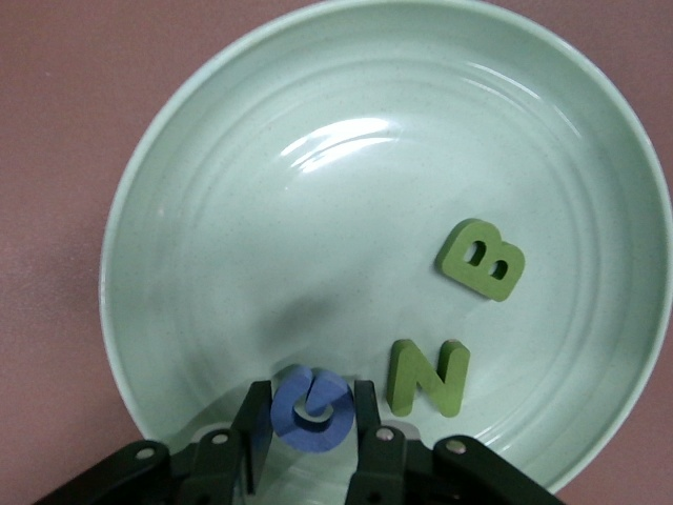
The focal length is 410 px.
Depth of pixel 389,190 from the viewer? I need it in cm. About 15.3 cm.
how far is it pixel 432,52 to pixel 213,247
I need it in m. About 0.103 m.
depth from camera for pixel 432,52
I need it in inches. About 5.4 in.
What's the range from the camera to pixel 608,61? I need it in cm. About 15.4 cm.
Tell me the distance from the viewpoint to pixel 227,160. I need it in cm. About 14.4 cm.
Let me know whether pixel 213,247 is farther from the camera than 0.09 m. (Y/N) Y.
